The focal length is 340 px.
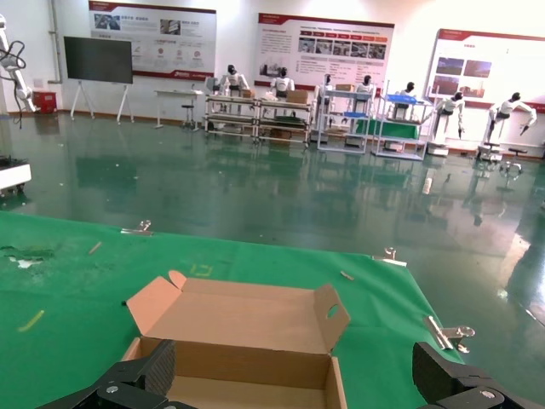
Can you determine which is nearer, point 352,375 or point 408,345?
point 352,375

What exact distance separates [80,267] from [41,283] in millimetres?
70

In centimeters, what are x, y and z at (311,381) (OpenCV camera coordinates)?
(4.6, 21.7, 41.2)

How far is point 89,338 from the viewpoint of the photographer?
456 millimetres

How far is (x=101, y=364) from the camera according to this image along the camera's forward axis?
417mm

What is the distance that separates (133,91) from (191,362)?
6.203 metres

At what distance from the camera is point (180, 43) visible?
547.9 centimetres

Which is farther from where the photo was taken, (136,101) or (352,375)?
(136,101)

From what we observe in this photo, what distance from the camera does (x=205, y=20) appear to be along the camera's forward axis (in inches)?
211.13

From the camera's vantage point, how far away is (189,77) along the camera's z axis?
5.648 meters

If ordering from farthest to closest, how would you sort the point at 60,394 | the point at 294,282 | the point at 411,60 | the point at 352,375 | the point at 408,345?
the point at 411,60 > the point at 294,282 > the point at 408,345 > the point at 352,375 > the point at 60,394

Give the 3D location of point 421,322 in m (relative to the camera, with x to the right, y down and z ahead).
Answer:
(0.247, 0.194, 0.555)

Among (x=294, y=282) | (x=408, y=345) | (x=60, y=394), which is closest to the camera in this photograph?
(x=60, y=394)

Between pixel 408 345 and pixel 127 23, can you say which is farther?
pixel 127 23

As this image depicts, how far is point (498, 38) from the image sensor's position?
4.870 metres

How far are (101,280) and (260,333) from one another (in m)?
0.312

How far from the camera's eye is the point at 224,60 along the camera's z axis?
18.208 ft

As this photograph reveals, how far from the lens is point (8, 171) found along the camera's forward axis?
8.068 feet

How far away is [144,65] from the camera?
5.606m

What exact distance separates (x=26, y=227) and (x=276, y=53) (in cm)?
540.8

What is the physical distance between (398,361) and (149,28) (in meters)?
6.287

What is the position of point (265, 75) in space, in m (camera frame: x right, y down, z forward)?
(-0.152, -2.201, 5.584)

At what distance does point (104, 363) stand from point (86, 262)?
0.918ft
